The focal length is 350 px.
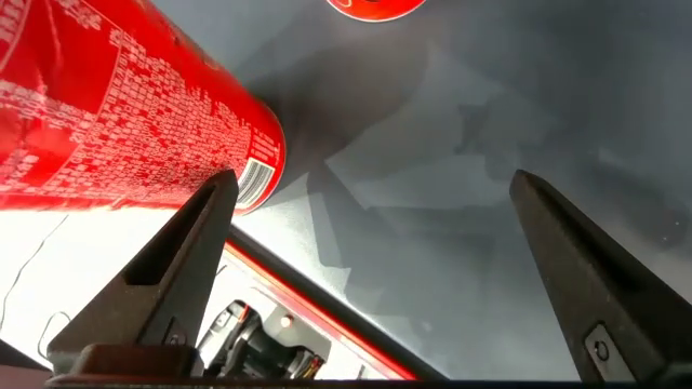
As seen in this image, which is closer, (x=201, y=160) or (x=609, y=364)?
(x=609, y=364)

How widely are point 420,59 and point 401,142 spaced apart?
0.044 meters

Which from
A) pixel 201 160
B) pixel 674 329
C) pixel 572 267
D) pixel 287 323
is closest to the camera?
pixel 674 329

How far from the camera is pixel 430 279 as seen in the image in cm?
17.2

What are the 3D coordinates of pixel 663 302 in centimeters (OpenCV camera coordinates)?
(6.6, 2.2, 7.2)

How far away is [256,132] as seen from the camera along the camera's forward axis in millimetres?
152

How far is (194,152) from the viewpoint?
11.3 cm

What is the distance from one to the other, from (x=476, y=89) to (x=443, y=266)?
0.090 meters

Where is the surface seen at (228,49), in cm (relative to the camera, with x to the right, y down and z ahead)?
(-6.4, -8.1, 19.6)

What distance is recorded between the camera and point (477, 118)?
0.175 meters

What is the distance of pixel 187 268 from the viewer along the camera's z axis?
0.085m

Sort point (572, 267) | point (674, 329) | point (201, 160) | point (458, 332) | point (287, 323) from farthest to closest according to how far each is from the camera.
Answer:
point (287, 323)
point (458, 332)
point (201, 160)
point (572, 267)
point (674, 329)

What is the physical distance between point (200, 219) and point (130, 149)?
2.5cm

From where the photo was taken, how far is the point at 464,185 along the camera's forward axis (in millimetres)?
173

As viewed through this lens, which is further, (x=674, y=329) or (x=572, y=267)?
(x=572, y=267)

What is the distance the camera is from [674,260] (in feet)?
0.534

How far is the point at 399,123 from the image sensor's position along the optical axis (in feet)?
0.585

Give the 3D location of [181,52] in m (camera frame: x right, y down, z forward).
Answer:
(-0.046, -0.040, 0.100)

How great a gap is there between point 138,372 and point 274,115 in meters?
0.143

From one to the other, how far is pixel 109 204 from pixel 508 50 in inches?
7.30

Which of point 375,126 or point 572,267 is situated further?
point 375,126

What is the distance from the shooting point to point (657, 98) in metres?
0.170
